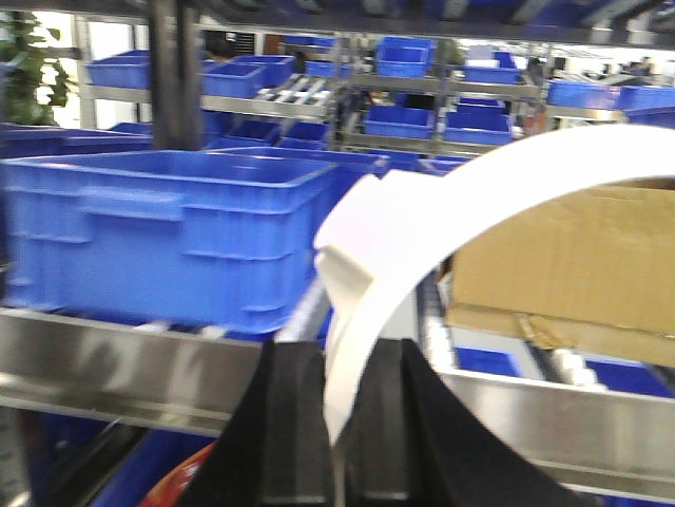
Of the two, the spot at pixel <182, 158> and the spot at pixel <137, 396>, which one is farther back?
It would be the spot at pixel <182, 158>.
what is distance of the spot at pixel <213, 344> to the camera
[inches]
Looks like 20.9 in.
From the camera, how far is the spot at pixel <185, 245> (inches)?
I'd say 21.9 in.
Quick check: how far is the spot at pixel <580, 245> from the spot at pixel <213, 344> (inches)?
That's roughly 16.1 in.
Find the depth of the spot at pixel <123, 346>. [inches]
Its depth is about 21.2 in.
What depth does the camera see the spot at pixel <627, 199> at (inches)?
Around 21.9 in.
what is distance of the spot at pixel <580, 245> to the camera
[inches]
Around 22.8 in.
